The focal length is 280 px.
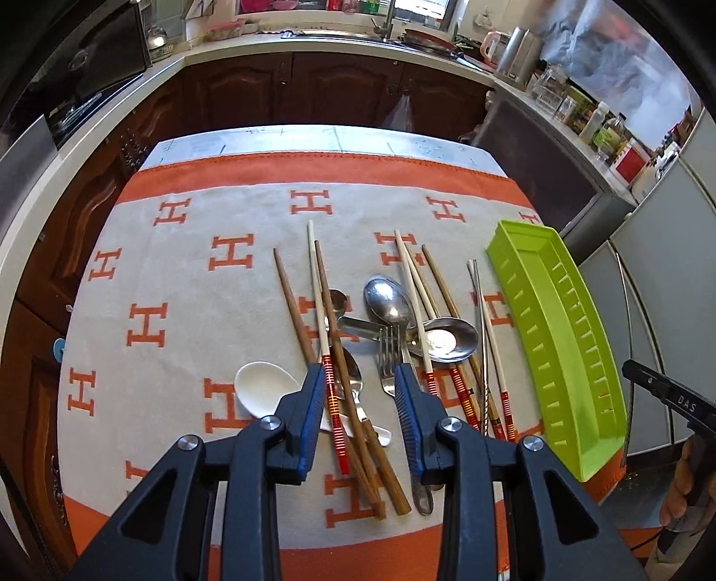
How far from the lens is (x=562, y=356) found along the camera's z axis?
0.842ft

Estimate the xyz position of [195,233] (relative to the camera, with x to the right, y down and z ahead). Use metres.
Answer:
(-0.176, -0.077, 0.258)

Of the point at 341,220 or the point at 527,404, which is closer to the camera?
the point at 527,404

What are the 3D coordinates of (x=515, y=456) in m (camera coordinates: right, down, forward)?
(0.047, 0.045, 0.063)

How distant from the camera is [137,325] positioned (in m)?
0.20

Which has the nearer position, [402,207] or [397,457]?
[397,457]

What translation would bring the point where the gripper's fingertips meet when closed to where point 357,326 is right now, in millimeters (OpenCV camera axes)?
(1, -17, 82)

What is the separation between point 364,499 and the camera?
0.17m

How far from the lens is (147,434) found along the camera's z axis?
160 millimetres

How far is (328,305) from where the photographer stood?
0.22 m

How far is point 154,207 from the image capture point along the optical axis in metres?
0.27

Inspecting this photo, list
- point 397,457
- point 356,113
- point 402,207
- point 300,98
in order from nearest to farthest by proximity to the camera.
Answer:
point 397,457 → point 402,207 → point 300,98 → point 356,113

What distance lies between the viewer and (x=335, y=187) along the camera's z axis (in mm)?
323

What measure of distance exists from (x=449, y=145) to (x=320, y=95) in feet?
1.84

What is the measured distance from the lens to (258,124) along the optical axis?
30.15 inches

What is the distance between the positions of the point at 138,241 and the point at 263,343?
0.684ft

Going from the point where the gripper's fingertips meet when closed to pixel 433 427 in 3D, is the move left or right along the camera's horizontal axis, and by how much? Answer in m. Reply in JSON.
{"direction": "right", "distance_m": 0.023}

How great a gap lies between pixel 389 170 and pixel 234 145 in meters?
0.25

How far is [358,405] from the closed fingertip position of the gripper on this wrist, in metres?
0.08

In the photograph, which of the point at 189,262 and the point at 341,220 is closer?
the point at 189,262

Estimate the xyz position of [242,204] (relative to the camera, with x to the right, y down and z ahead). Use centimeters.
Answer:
(-13.2, -11.6, 28.7)

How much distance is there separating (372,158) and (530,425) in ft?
1.31

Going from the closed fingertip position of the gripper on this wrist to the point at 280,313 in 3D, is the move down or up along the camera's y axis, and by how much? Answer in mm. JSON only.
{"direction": "up", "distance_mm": 26}

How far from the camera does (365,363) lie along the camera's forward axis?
22.3 centimetres

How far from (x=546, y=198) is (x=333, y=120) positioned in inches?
29.78

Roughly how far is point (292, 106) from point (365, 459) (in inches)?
38.76

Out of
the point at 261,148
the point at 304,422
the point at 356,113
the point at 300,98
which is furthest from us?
the point at 356,113
